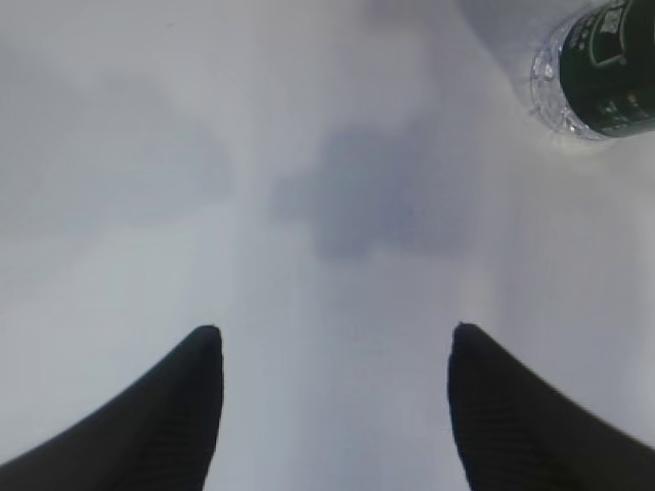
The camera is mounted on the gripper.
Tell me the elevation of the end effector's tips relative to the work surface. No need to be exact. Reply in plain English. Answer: The tool tip's height over the work surface is 5 in.
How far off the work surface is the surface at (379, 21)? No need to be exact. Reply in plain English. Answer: The surface at (379, 21) is 0 in above the work surface.
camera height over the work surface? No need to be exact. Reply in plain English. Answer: The lens's height over the work surface is 9 in.
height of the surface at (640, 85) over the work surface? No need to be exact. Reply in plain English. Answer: Relative to the work surface, the height of the surface at (640, 85) is 3 in.
